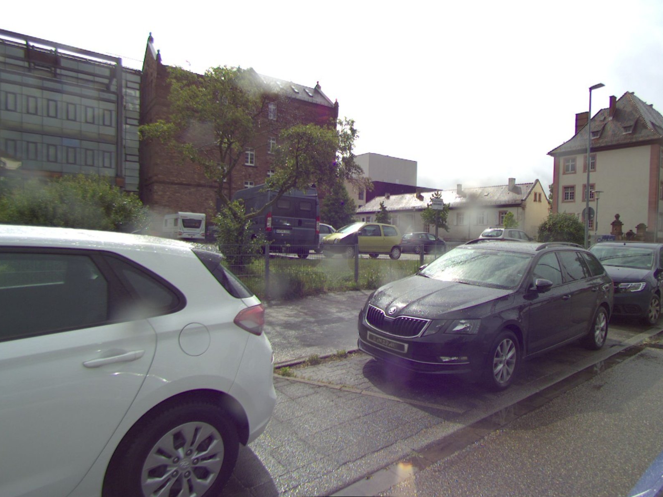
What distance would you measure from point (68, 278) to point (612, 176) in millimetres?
54504

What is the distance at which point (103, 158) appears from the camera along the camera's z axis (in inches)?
1563

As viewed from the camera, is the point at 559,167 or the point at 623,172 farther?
the point at 559,167

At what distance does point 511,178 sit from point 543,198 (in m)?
4.92

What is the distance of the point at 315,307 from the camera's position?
7725 millimetres

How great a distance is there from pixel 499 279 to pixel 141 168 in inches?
1870

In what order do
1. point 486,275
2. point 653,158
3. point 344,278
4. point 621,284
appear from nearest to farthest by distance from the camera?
point 486,275 < point 621,284 < point 344,278 < point 653,158

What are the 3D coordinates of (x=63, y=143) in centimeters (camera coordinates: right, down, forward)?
(-2664, -1009, 4197)

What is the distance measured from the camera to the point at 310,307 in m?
7.75

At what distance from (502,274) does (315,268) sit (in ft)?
20.3

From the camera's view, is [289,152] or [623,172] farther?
[623,172]

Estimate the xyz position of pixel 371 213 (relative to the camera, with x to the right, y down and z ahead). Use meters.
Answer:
(7.78, -6.40, 78.91)

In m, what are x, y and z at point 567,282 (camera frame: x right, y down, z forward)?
(2.91, 0.40, 4.96)

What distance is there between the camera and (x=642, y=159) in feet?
139

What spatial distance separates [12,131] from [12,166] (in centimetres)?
287

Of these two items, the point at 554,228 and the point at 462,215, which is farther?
the point at 462,215

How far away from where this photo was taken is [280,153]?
29.4 ft

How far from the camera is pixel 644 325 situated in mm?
7302

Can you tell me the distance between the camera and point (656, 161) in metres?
41.4

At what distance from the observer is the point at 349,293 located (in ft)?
31.1

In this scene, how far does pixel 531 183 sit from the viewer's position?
2182 inches

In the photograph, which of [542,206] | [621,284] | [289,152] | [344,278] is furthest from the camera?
[542,206]

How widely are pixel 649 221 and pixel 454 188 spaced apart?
28710mm
